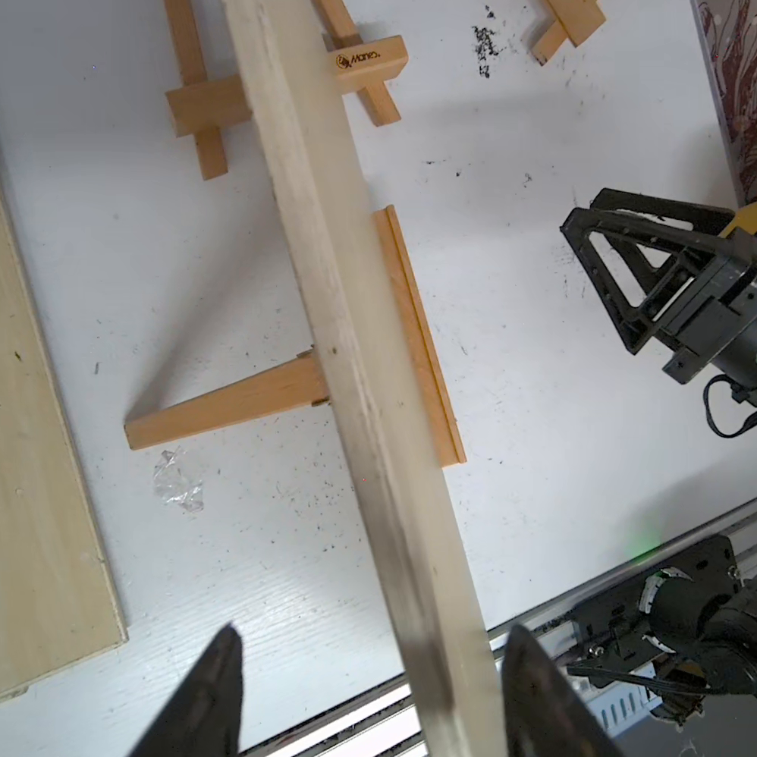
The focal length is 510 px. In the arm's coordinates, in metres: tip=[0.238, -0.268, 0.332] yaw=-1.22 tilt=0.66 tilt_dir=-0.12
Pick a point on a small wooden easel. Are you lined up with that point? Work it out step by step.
Small wooden easel: at (208, 102)
Going straight down, the gripper lands at: (230, 477)
Gap right in the picture ≈ -0.027 m
Gap up in the picture ≈ 0.247 m
Picture right, in the arm's axes = (cos(yaw), sin(yaw)) = (cos(-1.22), sin(-1.22)) = (0.344, -0.939)
Picture up, in the arm's axes = (-sin(yaw), cos(yaw)) = (0.939, 0.344)
Move = gap right · picture right + gap up · picture up = -0.027 · (0.344, -0.939) + 0.247 · (0.939, 0.344) = (0.223, 0.110) m
New position = tip + move = (0.238, -0.268) + (0.223, 0.110) = (0.461, -0.158) m
Length of the move = √(0.223² + 0.110²) = 0.249 m
Lined up (within 0.02 m)? 0.249 ≥ 0.02, so no
